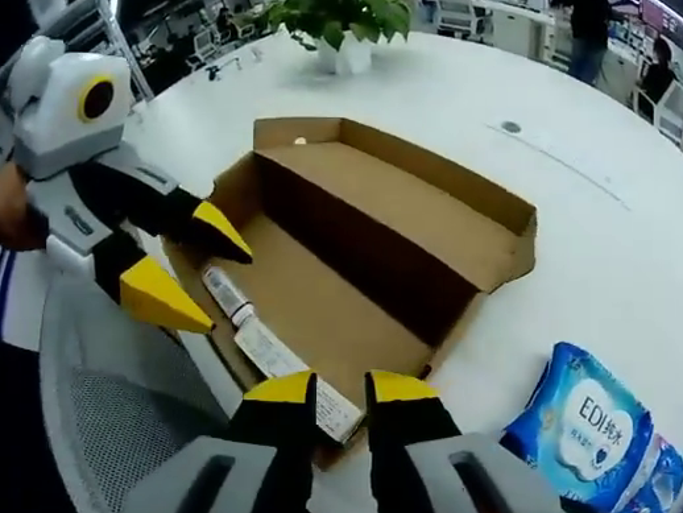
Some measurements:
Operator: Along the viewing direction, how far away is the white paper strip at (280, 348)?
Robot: 7.8 inches
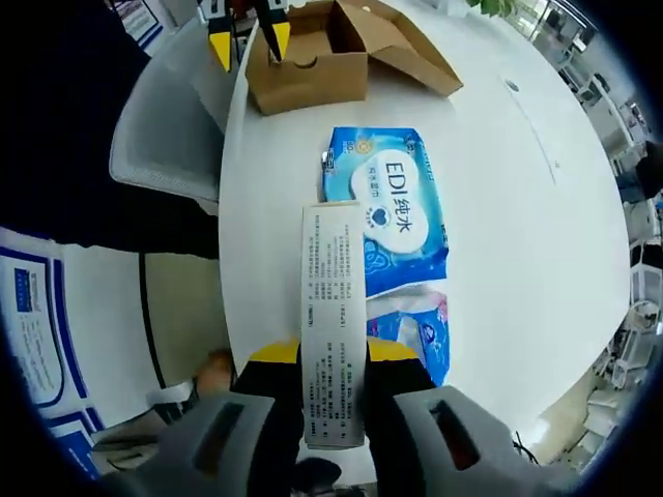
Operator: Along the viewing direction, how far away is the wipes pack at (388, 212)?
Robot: 8.1 inches
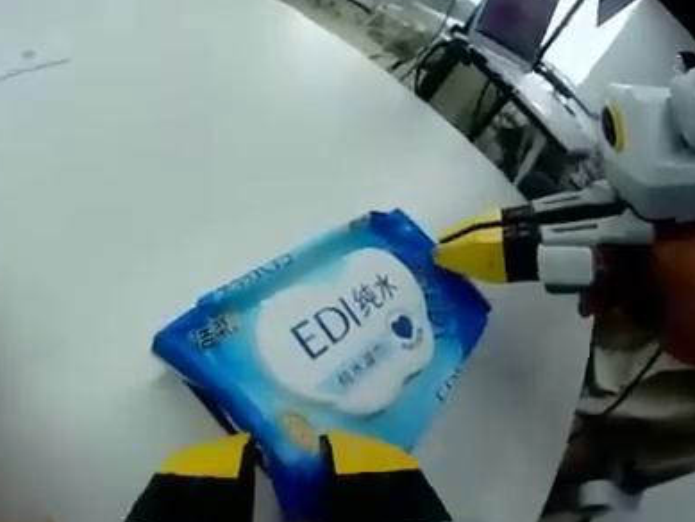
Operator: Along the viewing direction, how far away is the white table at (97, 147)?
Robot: 8.4 inches
